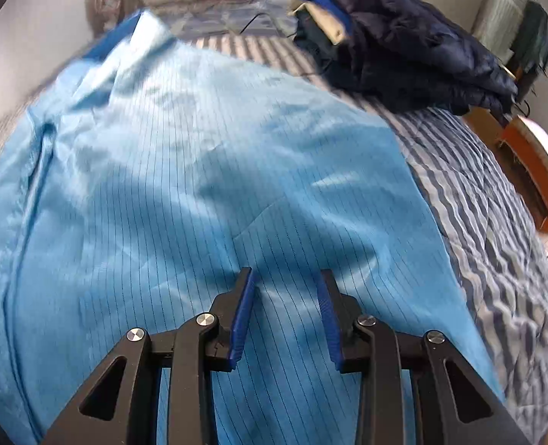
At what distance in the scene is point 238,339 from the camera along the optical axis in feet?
0.246

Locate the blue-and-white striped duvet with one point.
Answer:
(494, 242)

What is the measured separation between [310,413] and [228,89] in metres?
0.250

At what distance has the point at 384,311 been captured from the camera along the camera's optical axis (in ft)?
0.348

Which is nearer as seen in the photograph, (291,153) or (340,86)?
(291,153)

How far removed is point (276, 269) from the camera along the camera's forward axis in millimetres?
119

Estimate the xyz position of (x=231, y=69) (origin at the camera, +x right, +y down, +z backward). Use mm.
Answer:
(-48, -166, -215)

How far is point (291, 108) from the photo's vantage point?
0.597 feet

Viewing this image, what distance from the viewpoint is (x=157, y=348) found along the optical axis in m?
0.066

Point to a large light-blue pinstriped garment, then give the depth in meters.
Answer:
(208, 165), 0.147 meters

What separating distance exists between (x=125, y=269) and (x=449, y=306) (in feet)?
0.616

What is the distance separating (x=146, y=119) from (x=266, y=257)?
0.157 m

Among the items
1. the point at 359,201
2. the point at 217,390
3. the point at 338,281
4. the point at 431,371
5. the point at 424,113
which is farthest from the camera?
the point at 424,113

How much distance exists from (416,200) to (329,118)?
3.65 inches

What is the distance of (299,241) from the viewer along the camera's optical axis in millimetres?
123

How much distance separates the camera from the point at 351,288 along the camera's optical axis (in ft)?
0.371

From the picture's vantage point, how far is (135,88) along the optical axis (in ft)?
0.636

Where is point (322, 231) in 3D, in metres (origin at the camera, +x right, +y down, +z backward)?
(0.026, 0.005, -0.125)

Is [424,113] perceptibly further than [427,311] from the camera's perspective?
Yes
